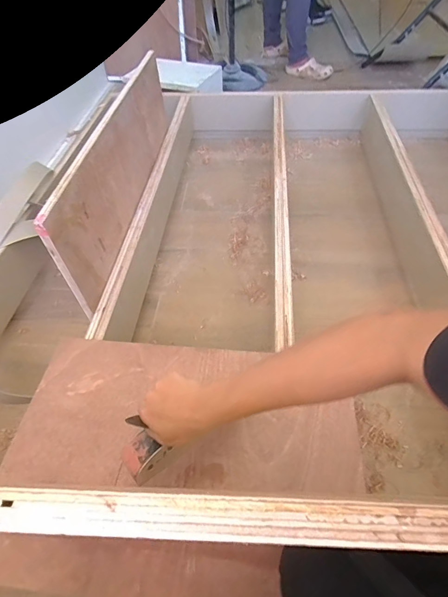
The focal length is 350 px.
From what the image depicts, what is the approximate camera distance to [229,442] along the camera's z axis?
0.556 meters

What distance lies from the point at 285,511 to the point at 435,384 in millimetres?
132

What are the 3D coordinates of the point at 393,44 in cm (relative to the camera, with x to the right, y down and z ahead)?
(99.7, -149.0, 205.1)

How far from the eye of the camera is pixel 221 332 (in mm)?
950

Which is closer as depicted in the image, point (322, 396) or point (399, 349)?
point (399, 349)

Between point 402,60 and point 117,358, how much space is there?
254.9 centimetres

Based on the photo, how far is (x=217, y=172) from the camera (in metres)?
1.496

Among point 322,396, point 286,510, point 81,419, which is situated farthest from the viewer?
point 81,419

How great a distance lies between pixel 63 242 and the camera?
0.643 m

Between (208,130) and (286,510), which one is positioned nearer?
(286,510)

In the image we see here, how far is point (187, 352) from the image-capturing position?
26.47 inches

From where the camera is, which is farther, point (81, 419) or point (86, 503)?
point (81, 419)

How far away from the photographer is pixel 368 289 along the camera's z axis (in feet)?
3.275

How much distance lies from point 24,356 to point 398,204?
1.176 metres

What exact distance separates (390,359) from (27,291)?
1043 millimetres

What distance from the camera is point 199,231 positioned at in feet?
4.054

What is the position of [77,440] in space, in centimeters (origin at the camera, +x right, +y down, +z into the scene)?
(-23.8, 23.1, 56.9)

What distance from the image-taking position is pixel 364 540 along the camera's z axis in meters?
0.170

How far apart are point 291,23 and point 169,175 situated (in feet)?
4.885

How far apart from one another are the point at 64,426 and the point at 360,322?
0.517 metres

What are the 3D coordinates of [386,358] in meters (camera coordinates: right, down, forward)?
(0.123, 0.045, 0.264)

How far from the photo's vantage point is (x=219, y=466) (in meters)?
0.536

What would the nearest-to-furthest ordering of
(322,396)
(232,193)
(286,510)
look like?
(286,510) < (322,396) < (232,193)
